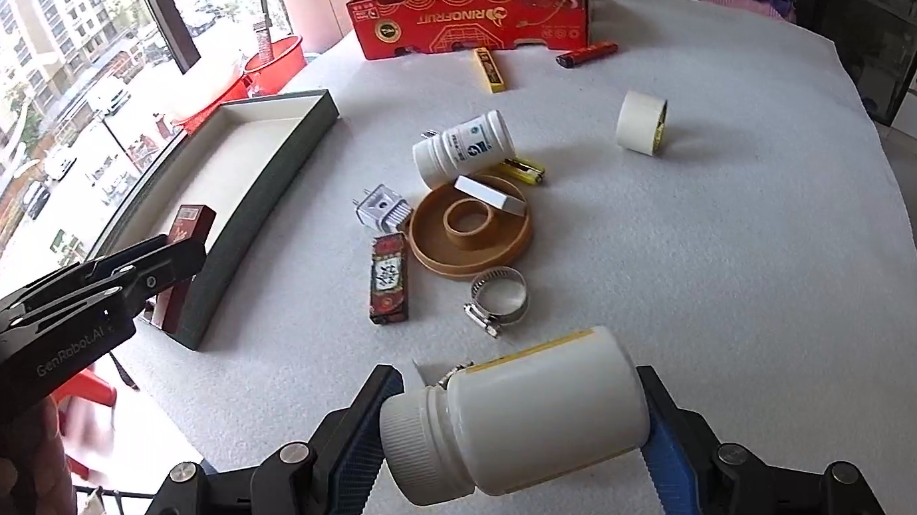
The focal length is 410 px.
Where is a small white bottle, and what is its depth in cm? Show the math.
Location: (475, 145)
Edges: (417, 169), (507, 131)
Size in the image = √((507 - 417)² + (169 - 131)²) = 98 px
Real size ≈ 7.0 cm
Distance = focal length × real size / size in the image = 410 × 7.0 / 98 = 29.3 cm
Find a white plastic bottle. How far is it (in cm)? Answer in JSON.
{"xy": [526, 418], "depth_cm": 8.6}
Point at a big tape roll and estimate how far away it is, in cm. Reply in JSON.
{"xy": [641, 124], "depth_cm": 28.5}
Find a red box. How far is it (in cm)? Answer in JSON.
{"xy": [404, 16], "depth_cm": 41.1}
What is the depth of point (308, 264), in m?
0.288
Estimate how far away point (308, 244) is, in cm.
29.9
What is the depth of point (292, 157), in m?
0.339
